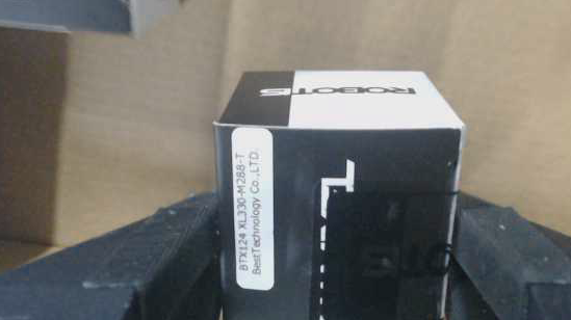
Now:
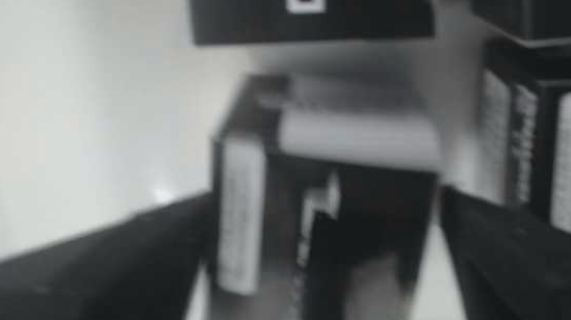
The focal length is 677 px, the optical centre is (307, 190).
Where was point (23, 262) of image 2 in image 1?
on the gripper
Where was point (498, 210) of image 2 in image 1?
on the gripper
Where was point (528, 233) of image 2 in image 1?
on the gripper
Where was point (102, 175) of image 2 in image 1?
out of view
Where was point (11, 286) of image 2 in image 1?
on the gripper
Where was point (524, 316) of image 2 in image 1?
on the gripper
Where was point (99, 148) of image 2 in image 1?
out of view
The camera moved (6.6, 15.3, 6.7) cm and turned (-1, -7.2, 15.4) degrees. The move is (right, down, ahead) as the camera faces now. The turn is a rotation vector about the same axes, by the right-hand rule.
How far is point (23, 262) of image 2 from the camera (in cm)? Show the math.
In image 1: it moves with the camera, so can't triangulate
Estimated depth: about 10.1 cm
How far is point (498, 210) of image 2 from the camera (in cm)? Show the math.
In image 1: it moves with the camera, so can't triangulate
Estimated depth: about 13.3 cm
